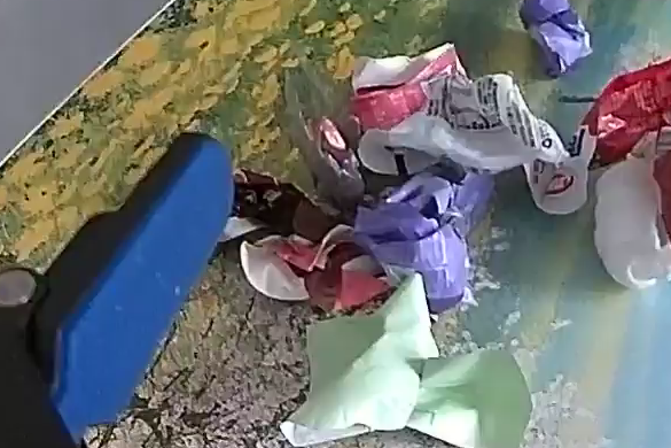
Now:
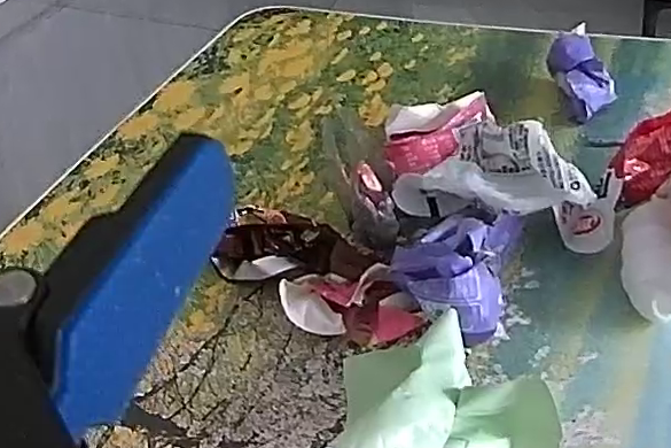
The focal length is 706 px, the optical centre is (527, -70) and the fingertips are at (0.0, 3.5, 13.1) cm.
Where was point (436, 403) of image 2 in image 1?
[400, 375]
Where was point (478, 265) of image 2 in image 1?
[444, 228]
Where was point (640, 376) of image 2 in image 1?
[615, 344]
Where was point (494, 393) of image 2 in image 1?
[462, 363]
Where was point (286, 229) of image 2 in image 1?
[248, 188]
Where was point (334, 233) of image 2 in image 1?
[297, 193]
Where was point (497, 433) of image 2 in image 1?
[464, 405]
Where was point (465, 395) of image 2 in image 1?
[430, 366]
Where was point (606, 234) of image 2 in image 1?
[579, 195]
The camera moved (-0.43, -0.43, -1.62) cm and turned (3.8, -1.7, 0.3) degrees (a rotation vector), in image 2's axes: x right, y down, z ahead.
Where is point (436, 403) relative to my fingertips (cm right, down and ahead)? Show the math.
In image 1: (400, 375)
Lens distortion: too large to triangulate
Depth by eye ≈ 22.1 cm
Right of the camera ≈ -3.4 cm
Down from the camera ≈ 17.8 cm
From the fingertips = (right, down, depth) - fingertips = (-3.4, 17.8, 22.1) - (0.0, 3.5, 13.1) = (-3.4, 14.3, 9.0) cm
Between the fingers? no
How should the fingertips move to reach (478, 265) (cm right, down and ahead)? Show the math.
In image 1: (444, 228)
Lens distortion: too large to triangulate
Depth by eye ≈ 27.3 cm
Right of the camera ≈ -2.1 cm
Down from the camera ≈ 14.1 cm
From the fingertips = (right, down, depth) - fingertips = (-2.1, 14.1, 27.3) - (0.0, 3.5, 13.1) = (-2.1, 10.6, 14.2) cm
Between the fingers? no
